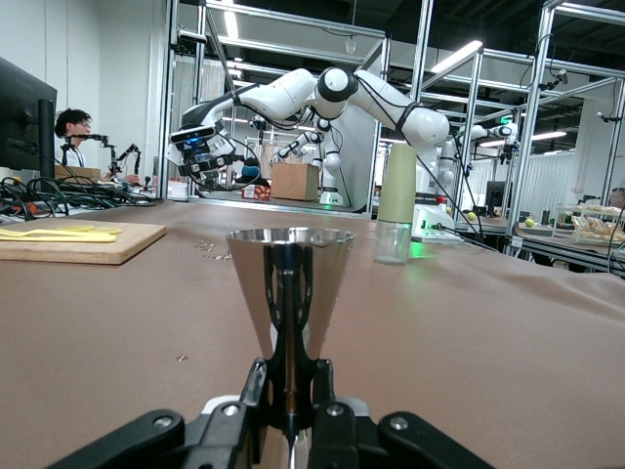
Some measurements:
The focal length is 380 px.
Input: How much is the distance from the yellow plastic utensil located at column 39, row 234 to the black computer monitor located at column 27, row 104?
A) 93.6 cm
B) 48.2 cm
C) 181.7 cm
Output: A
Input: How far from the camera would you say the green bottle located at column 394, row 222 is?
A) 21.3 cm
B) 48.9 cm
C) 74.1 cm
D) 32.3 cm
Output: C
